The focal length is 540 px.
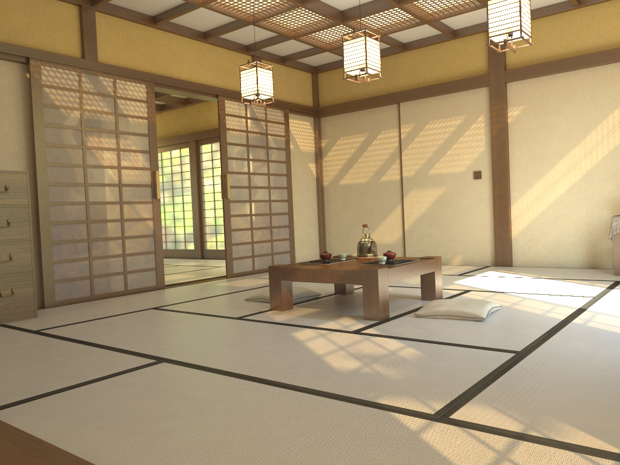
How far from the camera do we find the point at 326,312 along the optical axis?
4044mm

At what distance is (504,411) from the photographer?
6.33ft

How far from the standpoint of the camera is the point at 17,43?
484 cm

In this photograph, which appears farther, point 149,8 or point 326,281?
point 149,8

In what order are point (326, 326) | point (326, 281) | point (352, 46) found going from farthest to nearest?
1. point (352, 46)
2. point (326, 281)
3. point (326, 326)

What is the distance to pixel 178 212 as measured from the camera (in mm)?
10533

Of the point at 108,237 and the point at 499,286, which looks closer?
the point at 499,286

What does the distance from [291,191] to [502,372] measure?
18.1 feet

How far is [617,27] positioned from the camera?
5754 millimetres

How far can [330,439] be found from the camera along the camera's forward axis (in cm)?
176

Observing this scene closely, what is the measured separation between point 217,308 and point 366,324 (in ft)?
4.72

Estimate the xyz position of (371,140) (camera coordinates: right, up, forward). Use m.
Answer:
(0.89, 1.33, 7.75)

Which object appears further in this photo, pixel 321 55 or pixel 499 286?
pixel 321 55

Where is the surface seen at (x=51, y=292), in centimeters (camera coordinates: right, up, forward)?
(-237, -55, 494)

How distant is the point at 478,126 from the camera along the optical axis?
265 inches

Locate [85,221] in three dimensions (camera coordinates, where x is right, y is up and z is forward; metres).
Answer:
(-2.18, 0.11, 5.21)

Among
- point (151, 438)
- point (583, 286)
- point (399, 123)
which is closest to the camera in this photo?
point (151, 438)

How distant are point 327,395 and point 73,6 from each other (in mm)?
4829

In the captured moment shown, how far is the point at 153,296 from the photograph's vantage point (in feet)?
17.3

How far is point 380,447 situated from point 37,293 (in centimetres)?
425

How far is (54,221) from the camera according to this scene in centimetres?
497

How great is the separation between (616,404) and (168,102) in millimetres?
9179

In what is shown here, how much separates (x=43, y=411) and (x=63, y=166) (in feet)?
11.2
